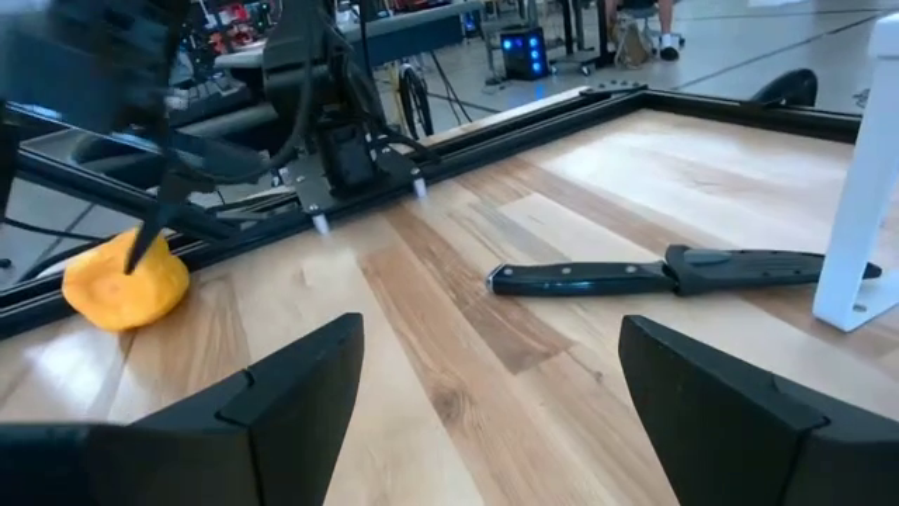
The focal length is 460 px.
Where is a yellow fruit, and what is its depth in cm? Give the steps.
Pixel: (125, 286)
Edges: (106, 242), (146, 325)
Size in the image = √((146 − 106)² + (325 − 242)²) = 92 px
Actual size ≈ 6.9 cm
Distance from the camera = focal length × actual size / size in the image = 460 × 6.9 / 92 = 34.5 cm
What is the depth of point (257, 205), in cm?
50.3
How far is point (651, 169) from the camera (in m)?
0.413
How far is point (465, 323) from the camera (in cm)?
28.1
